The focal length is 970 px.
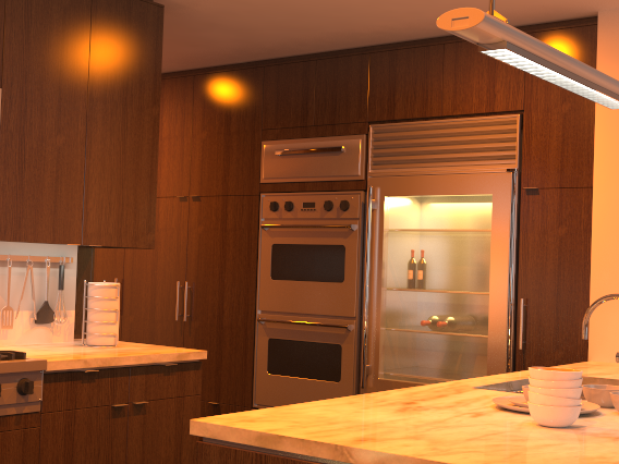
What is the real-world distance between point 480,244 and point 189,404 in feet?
5.66

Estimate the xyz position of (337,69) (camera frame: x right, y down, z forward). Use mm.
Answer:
(162, -945, 5622)

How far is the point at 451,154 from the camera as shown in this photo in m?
5.14

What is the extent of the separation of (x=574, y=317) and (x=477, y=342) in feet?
1.78

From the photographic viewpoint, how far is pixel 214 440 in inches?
93.7

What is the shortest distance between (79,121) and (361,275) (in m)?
1.90

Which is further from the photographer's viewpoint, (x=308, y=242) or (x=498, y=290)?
(x=308, y=242)

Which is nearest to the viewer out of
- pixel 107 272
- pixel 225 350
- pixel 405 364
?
pixel 405 364

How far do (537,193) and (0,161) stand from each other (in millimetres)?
2556

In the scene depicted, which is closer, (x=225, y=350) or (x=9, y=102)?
(x=9, y=102)

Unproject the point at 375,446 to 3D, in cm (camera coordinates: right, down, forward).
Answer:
(15, 48, 214)

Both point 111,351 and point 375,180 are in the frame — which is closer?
point 111,351

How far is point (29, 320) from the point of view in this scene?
14.6ft

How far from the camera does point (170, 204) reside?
21.0ft

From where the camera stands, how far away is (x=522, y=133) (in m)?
5.28

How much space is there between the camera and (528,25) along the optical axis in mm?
4950

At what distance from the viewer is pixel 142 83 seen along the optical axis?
180 inches

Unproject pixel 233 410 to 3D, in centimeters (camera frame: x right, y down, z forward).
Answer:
(-47, 110, 596)

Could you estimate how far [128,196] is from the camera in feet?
14.8

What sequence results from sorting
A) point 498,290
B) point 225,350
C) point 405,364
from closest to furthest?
point 498,290
point 405,364
point 225,350

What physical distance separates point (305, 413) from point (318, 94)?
3.37 meters

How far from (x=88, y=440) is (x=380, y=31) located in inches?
104

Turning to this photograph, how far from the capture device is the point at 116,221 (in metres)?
4.45
